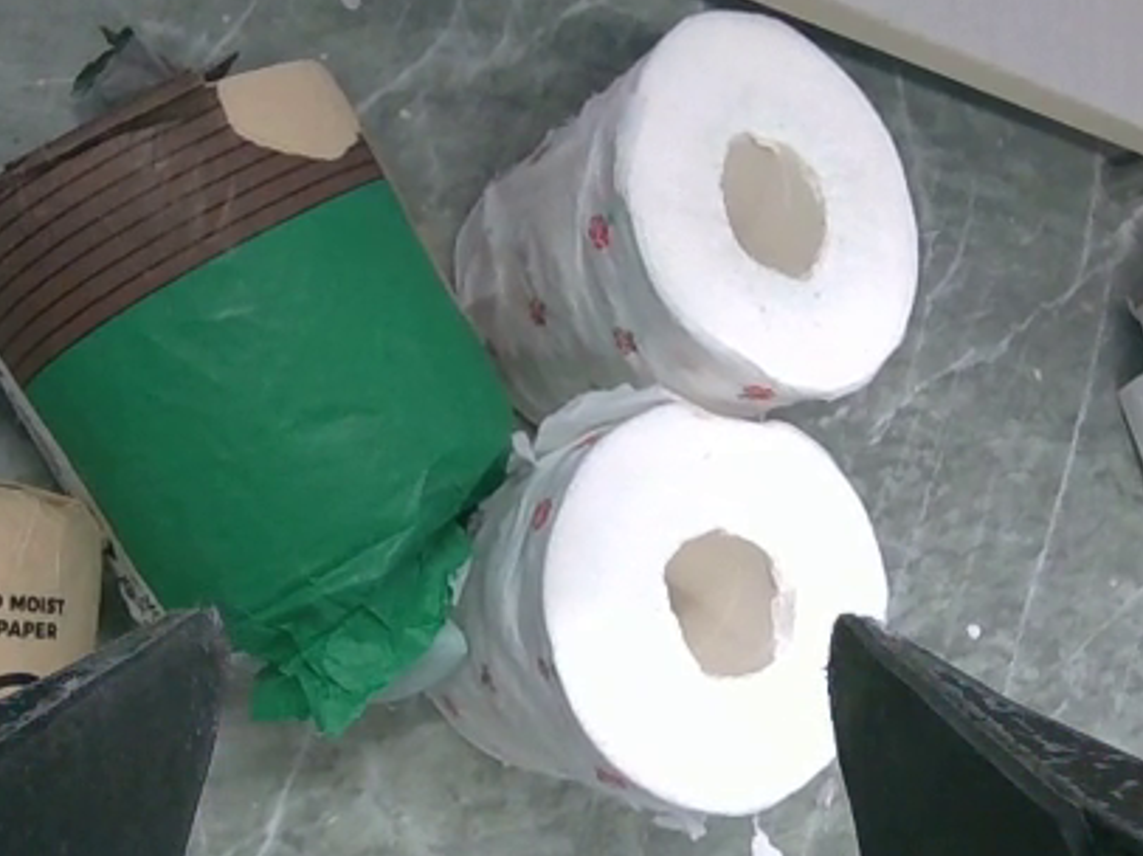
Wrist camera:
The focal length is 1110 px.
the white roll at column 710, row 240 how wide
I'd put it at 0.145 metres.
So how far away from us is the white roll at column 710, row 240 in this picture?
The white roll at column 710, row 240 sits about 0.301 metres away.
